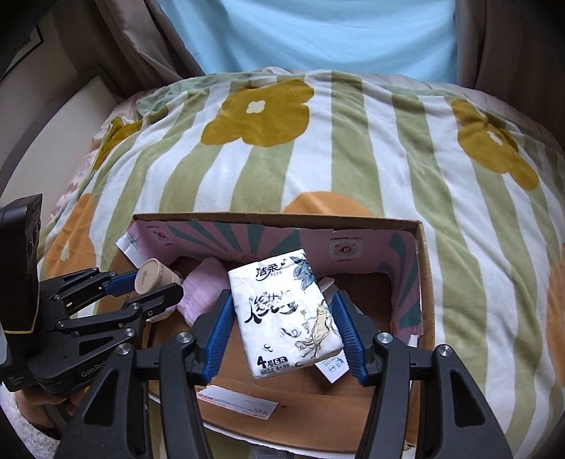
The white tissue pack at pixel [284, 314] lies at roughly 0.102m from the camera.
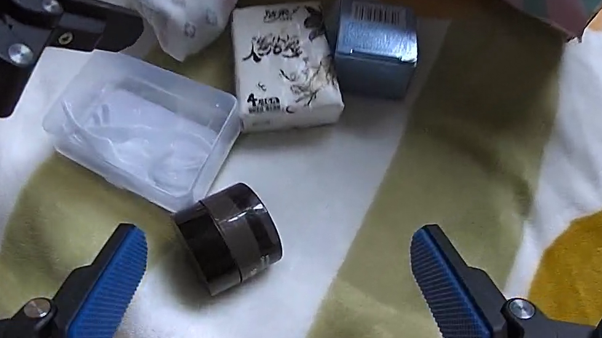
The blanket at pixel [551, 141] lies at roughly 0.154m from the camera.
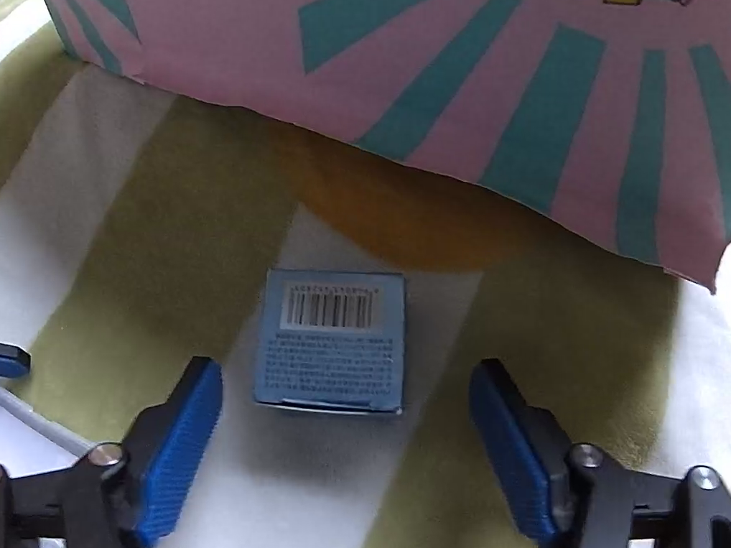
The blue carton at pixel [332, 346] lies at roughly 0.108m from the camera.
